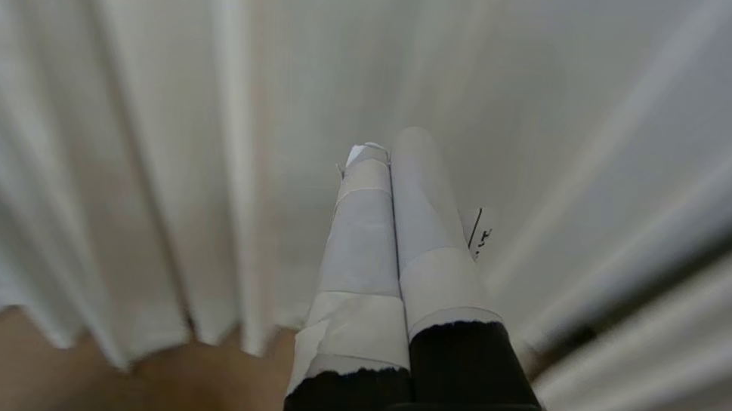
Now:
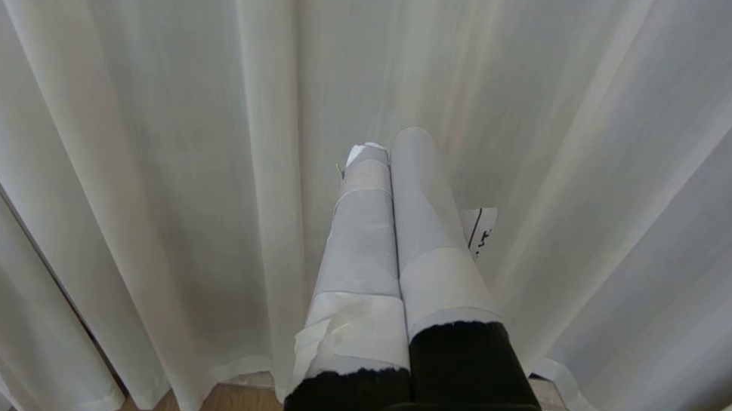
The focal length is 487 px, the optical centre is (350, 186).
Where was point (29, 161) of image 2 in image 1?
[170, 106]
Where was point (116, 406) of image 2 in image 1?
[183, 337]
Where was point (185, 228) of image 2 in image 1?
[301, 183]
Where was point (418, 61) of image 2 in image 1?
[608, 48]
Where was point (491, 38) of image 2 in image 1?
[697, 35]
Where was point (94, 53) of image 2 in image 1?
[274, 3]
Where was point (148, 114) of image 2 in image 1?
[305, 70]
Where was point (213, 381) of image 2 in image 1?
[278, 321]
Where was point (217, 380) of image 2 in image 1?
[282, 321]
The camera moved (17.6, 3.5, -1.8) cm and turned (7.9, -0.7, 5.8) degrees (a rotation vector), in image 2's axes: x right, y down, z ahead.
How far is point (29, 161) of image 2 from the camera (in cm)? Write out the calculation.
In image 1: (170, 106)
Lens distortion: small
With the camera's turn undone = (170, 106) rotated by (-7.9, 0.7, -5.8) degrees = (175, 192)
Disparity in x = 175 - 29 = 146 px
Pixels from centre = 175 - 350 = -175 px
Depth = (focal length · move right - pixels from centre · move ahead) / disparity = (487 · 17.6 - (-175) · (-1.8)) / 146 = (8571.2 - 315) / 146 = 8256.2 / 146 = 56.5 cm
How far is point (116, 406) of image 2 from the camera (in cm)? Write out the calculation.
In image 1: (183, 337)
Lens distortion: small
With the camera's turn undone = (183, 337) rotated by (-7.9, 0.7, -5.8) degrees = (201, 431)
Disparity in x = 201 - 116 = 85 px
Pixels from centre = 201 - 350 = -149 px
Depth = (focal length · move right - pixels from centre · move ahead) / disparity = (487 · 17.6 - (-149) · (-1.8)) / 85 = (8571.2 - 268.2) / 85 = 8303 / 85 = 97.7 cm
